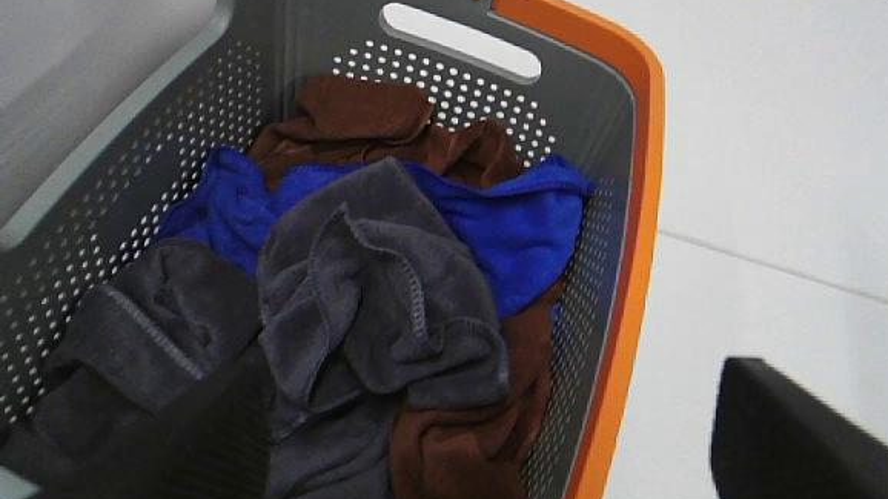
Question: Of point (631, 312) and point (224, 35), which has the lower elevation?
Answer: point (224, 35)

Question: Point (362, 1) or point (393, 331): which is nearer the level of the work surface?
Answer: point (393, 331)

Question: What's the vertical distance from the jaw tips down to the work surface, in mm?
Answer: 340

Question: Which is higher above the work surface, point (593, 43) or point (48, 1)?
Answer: point (593, 43)

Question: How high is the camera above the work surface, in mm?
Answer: 449

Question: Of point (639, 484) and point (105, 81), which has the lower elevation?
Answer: point (639, 484)

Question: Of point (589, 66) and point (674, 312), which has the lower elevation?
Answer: point (674, 312)

